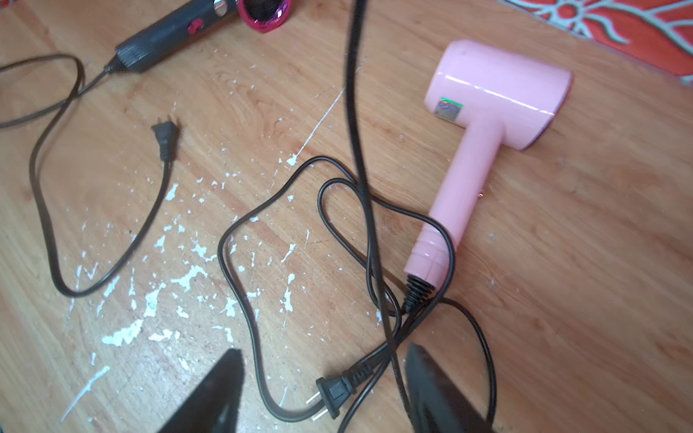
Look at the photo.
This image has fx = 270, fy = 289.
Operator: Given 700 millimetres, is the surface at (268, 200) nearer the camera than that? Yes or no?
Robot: yes
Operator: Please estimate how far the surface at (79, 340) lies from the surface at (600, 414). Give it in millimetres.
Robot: 457
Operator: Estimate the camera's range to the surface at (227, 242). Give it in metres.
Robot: 0.274
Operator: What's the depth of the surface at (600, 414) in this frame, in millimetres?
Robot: 235
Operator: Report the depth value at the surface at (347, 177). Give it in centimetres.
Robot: 30.1
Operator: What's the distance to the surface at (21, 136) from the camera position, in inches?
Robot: 12.3
